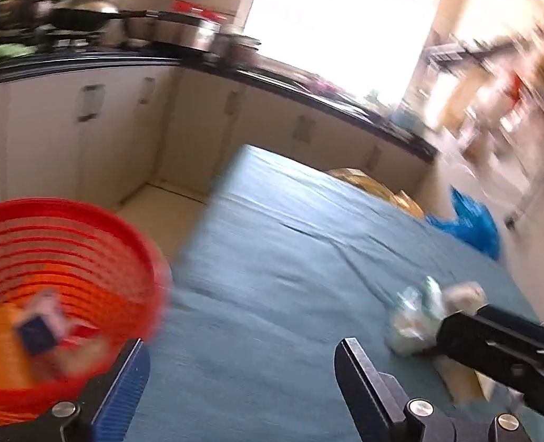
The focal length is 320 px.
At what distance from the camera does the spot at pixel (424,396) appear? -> Around 22 centimetres.
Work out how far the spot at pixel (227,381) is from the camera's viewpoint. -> Around 17 centimetres.
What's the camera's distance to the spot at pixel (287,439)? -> Around 15 centimetres.
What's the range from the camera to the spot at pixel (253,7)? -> Around 190 centimetres.
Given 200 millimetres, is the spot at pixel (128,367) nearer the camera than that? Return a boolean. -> True
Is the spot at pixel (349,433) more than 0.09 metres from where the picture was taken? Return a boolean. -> True
